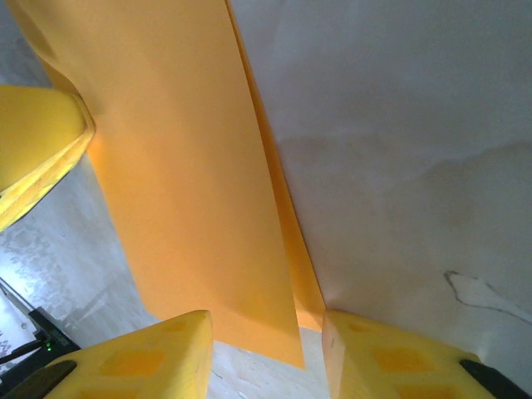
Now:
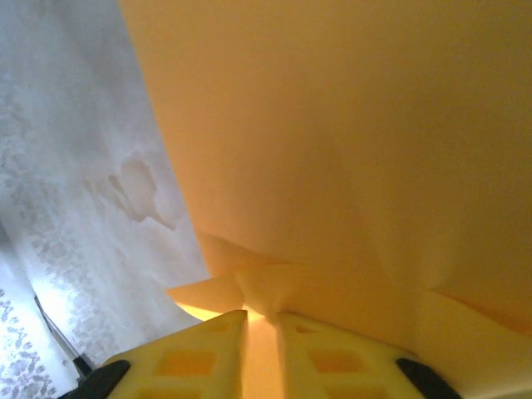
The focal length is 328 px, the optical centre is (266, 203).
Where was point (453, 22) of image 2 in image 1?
out of view
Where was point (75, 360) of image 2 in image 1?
[30, 313]
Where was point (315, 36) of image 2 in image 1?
out of view
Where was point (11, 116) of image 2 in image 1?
out of view
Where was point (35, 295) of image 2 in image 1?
out of view
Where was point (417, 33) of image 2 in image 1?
out of view
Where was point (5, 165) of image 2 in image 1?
out of view
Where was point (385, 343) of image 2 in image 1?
on the gripper
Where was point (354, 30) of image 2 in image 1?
out of view
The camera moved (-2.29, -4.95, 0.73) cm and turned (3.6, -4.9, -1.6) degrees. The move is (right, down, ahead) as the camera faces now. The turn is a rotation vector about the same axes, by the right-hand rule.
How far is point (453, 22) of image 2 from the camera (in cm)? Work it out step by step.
In image 1: out of view, so can't triangulate
Depth by eye ≈ 4.2 cm
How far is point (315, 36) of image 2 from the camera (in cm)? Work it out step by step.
In image 1: out of view, so can't triangulate
Depth by eye ≈ 5.5 cm
